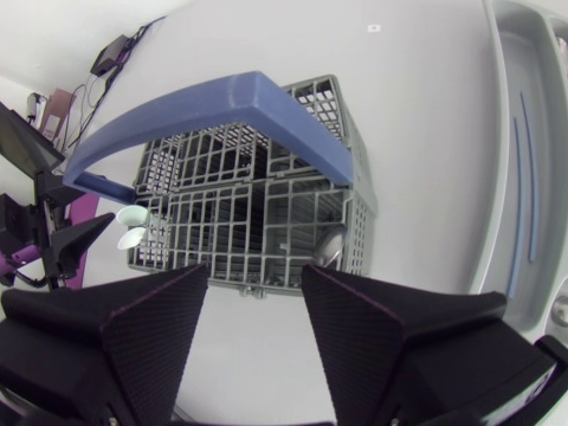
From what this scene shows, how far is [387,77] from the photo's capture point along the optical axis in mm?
273

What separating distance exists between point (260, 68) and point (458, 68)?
28.5 cm

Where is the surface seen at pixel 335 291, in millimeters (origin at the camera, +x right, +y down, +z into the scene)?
(18, 27, 90)

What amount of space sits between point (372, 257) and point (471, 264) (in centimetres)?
10.1

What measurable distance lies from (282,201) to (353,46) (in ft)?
0.874

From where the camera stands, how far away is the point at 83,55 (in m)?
0.909

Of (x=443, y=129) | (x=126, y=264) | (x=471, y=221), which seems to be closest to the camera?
(x=471, y=221)

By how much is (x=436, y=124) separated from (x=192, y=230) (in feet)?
0.850

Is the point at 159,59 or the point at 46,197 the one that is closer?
the point at 46,197

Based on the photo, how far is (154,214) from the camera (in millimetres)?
230

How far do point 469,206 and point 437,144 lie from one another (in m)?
0.070

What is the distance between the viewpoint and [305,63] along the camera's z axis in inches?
13.09

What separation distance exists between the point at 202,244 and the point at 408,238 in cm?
18.5

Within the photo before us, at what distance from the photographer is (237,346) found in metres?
0.298

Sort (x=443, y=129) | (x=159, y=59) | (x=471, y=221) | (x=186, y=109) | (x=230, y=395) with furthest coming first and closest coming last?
(x=159, y=59) → (x=230, y=395) → (x=443, y=129) → (x=471, y=221) → (x=186, y=109)

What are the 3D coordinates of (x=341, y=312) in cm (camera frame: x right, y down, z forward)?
(2.0, 3.3, 8.5)

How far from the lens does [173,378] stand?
0.080 m

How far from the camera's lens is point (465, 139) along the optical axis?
0.222m

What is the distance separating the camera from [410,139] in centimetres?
25.1

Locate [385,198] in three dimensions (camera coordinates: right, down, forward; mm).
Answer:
(101, -14, 255)

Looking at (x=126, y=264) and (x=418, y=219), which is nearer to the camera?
(x=418, y=219)

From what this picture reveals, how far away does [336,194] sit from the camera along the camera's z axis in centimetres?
15.9

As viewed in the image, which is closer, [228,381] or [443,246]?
[443,246]
